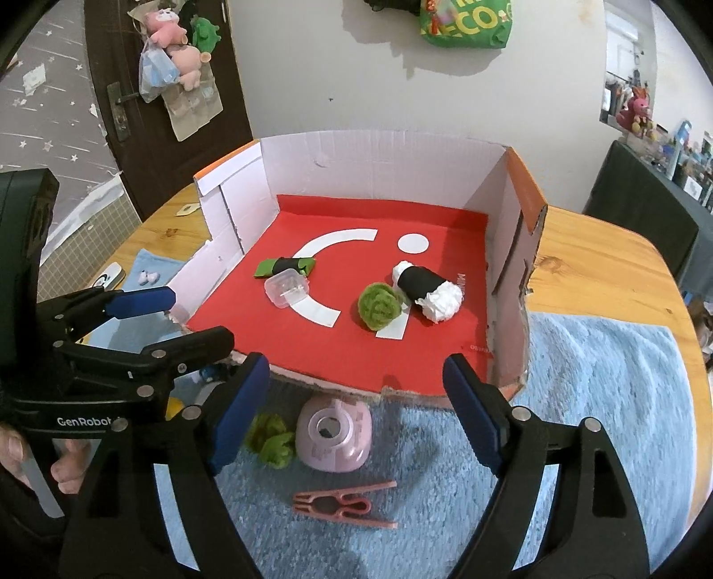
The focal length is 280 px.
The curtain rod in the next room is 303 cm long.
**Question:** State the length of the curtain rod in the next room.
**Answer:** 303 cm

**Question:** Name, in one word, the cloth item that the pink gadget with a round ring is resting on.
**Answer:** Towel

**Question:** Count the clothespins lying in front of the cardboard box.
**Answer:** One clothespin

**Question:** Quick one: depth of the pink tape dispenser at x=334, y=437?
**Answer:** 13.8 cm

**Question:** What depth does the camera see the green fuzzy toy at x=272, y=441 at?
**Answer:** 13.6 cm

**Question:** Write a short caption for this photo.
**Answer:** A black gripper reaches toward an open cardboard box with a red floor on a wooden table.

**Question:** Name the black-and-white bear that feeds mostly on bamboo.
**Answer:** Giant panda

